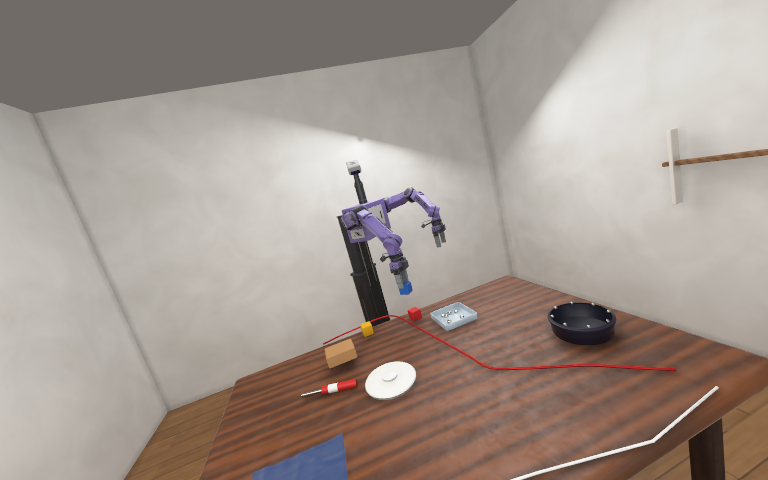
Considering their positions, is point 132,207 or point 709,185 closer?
point 709,185

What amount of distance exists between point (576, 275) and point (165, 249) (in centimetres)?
354.1

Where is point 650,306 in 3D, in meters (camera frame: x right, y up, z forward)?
(1.890, -0.472, 2.062)

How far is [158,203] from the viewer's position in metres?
2.374

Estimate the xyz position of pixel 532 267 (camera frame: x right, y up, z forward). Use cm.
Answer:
(157.4, -29.1, 308.1)

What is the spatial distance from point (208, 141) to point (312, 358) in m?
2.088

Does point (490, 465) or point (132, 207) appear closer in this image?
point (490, 465)

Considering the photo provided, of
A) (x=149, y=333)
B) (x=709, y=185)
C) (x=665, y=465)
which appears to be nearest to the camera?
(x=665, y=465)

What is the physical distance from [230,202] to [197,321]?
1082 mm

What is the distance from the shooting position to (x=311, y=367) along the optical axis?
1.255 m

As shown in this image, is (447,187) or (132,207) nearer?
(132,207)

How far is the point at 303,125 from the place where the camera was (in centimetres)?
261.7

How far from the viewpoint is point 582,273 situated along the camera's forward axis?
251.5cm

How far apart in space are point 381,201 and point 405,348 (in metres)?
1.209

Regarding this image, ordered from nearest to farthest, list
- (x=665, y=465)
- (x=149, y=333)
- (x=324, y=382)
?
(x=324, y=382) → (x=665, y=465) → (x=149, y=333)

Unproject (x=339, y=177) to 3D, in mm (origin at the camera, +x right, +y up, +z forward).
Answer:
(-421, 592, 2753)

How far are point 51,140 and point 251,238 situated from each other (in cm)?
153.1

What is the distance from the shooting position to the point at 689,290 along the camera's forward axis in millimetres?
1812

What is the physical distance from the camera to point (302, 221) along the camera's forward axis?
270.1cm

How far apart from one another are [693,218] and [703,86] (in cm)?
70.9

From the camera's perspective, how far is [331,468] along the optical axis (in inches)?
29.82

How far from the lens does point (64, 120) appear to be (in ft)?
7.076

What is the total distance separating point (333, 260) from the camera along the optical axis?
281.9 cm
